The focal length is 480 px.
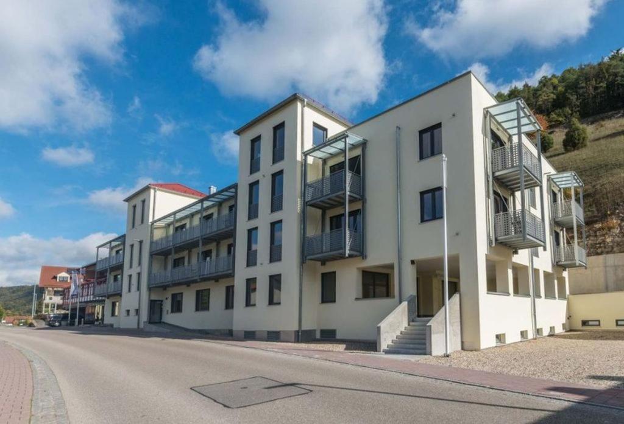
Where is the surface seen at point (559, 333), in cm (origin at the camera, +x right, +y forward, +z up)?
(1322, 2555, -652)

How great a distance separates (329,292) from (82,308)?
51983mm

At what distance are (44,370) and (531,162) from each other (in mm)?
18914

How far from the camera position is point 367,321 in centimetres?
2042

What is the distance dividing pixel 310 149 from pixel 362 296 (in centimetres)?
737

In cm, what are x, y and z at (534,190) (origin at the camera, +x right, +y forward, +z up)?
(1209, 2592, 116)

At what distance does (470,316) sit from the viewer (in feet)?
55.3

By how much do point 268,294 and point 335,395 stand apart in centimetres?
1564

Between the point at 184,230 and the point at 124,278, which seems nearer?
the point at 184,230

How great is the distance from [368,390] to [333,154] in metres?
15.4

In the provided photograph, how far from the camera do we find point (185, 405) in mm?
8188

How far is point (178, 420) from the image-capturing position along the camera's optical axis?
23.7 ft

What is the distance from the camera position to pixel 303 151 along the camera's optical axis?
77.5ft

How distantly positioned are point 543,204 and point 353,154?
855 cm

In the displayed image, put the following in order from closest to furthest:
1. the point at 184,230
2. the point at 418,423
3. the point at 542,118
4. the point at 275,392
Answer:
the point at 418,423 < the point at 275,392 < the point at 184,230 < the point at 542,118

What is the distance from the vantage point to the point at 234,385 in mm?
10000

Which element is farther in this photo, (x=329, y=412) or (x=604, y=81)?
(x=604, y=81)

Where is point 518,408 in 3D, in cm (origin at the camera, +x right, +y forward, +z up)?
(340, 785, -324)

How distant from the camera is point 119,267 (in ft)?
155

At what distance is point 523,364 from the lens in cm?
1298

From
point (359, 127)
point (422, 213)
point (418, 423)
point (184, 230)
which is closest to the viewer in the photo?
point (418, 423)

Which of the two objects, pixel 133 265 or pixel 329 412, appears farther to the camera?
pixel 133 265

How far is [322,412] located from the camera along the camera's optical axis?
7566 millimetres
